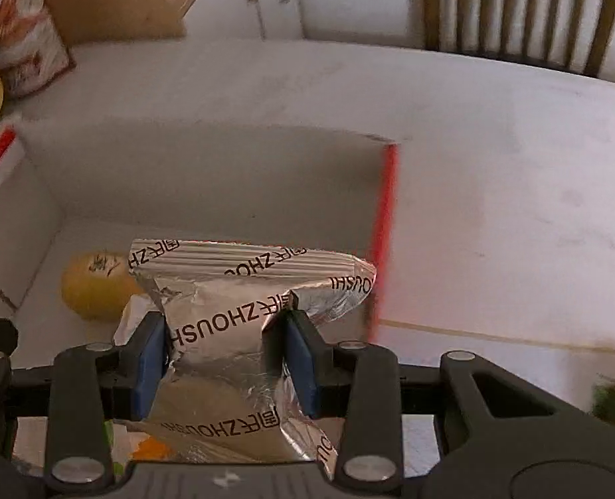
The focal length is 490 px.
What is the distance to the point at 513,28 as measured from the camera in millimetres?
972

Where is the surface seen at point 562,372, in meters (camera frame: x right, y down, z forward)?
(0.174, 0.084, 0.296)

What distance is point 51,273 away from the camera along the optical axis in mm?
369

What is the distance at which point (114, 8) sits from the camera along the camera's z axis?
54.0 cm

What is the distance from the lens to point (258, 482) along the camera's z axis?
5.7 cm

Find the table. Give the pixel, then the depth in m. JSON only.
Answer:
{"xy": [529, 174], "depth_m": 0.390}

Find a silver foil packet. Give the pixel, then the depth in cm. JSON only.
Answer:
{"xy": [230, 307], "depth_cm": 13.2}

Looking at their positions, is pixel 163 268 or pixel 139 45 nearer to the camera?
pixel 163 268

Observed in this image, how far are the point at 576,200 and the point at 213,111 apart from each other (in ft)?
1.140

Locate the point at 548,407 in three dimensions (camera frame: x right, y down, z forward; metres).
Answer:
(0.041, 0.027, 0.074)

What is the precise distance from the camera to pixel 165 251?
0.497 feet

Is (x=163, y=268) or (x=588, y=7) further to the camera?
(x=588, y=7)

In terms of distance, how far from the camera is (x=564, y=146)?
1.329 ft

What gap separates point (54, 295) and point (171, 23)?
1.246ft

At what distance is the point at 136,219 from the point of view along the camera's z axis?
0.384m

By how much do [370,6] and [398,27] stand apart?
0.292 ft

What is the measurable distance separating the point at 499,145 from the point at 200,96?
0.298 meters

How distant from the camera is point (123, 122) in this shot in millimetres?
303
